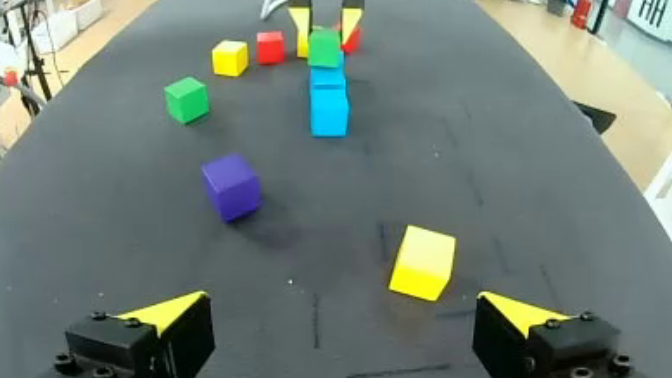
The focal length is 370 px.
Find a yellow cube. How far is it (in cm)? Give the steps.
Location: (424, 261)
Opposite edges: (395, 256), (452, 272)
Span in the image = √((452 − 395)² + (272 − 256)²) = 59 px
Actual span ≈ 3.3 cm
Depth = focal length × actual span ÷ span in the image = 370 × 3.3 ÷ 59 = 20.7 cm
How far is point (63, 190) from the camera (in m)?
0.234
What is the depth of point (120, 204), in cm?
23.4
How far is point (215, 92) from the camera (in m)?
0.356
